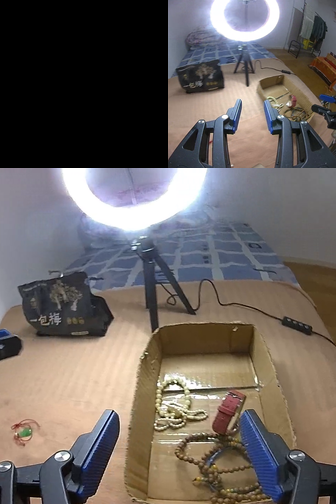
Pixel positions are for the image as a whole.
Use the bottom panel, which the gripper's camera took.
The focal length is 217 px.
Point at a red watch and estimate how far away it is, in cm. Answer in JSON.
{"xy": [227, 412], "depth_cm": 23.2}
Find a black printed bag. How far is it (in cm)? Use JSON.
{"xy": [61, 305], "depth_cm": 42.6}
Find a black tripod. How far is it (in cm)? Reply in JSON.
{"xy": [148, 287], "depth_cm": 39.1}
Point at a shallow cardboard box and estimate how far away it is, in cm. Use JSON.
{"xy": [142, 403], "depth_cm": 26.8}
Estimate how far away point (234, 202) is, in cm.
120.4
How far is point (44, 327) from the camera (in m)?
0.465
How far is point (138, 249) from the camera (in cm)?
36.4
